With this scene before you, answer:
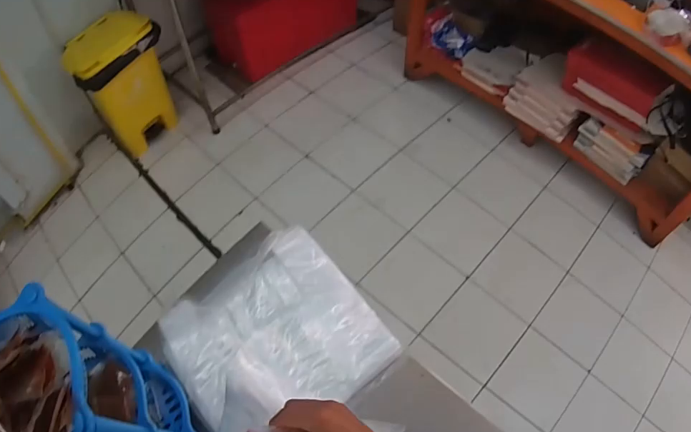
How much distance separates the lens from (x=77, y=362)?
353 millimetres

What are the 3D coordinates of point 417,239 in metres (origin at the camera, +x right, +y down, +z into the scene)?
(0.290, 0.093, 1.749)

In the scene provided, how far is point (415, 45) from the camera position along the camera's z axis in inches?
77.88

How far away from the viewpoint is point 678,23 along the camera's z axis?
1045 mm

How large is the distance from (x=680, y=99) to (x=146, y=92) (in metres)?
2.36

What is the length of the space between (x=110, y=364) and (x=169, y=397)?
0.568 ft

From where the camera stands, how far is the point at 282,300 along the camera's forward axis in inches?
27.75

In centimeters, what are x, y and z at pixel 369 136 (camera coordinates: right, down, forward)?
(10.3, -37.3, 205.2)

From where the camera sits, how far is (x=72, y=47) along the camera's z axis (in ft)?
5.54

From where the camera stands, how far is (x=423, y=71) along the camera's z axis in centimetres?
201.6

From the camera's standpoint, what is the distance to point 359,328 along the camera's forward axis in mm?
666

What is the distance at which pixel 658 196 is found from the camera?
58.91 inches

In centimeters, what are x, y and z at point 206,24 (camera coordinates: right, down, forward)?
(-76.9, -102.0, 209.9)

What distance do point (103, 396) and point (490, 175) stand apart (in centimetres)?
174.8

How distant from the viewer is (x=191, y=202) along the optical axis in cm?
190.2
